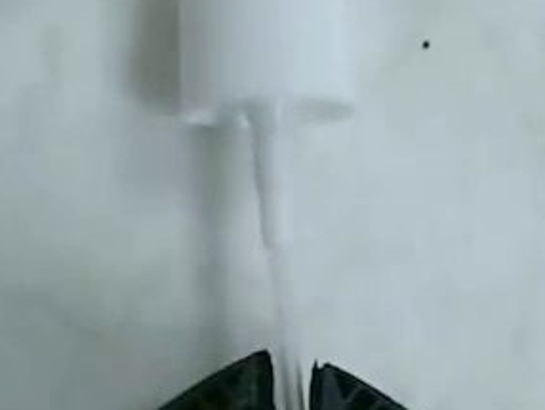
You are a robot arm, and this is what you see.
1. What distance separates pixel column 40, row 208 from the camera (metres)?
It's 0.131 meters away.
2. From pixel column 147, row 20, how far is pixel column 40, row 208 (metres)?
Approximately 0.032 meters.
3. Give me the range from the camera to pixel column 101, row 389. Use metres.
Depth: 0.132 meters.
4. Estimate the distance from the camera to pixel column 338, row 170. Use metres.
Approximately 0.140 meters.
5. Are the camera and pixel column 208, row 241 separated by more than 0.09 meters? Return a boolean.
True
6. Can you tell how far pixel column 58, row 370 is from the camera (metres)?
Approximately 0.131 meters.
